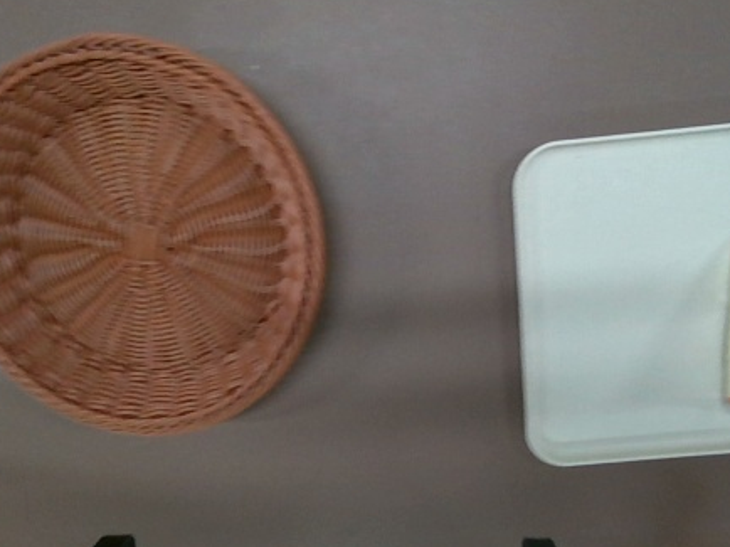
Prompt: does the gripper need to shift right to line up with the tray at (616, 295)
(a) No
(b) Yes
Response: (b) Yes

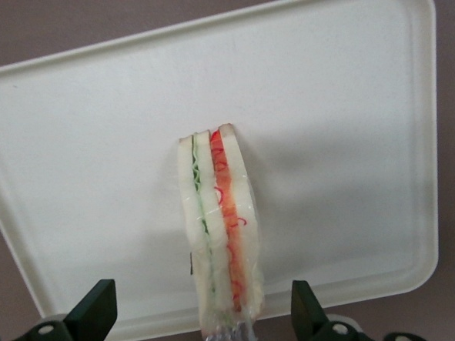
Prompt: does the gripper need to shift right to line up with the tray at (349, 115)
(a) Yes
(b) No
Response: (a) Yes

